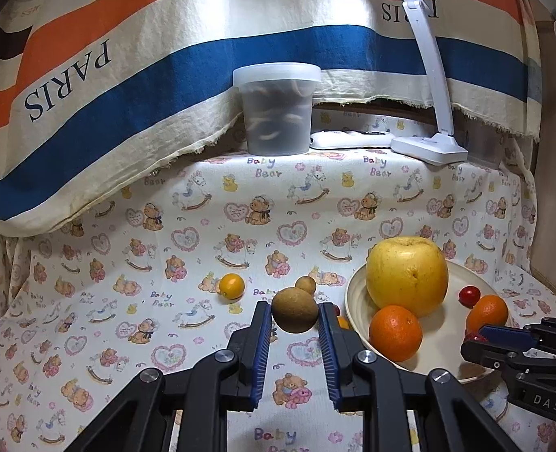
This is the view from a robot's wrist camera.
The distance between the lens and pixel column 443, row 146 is 11.0 inches.
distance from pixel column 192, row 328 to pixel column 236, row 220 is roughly 5.2 inches
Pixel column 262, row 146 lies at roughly 10.9 inches from the camera.
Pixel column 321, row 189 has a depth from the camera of 11.0 inches.
